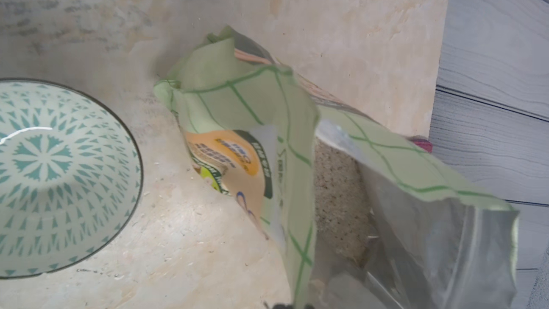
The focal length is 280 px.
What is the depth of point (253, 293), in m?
0.386
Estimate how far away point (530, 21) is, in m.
0.442
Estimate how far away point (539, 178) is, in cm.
49.5
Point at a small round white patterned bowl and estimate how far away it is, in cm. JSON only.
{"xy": [7, 175], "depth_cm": 19.5}
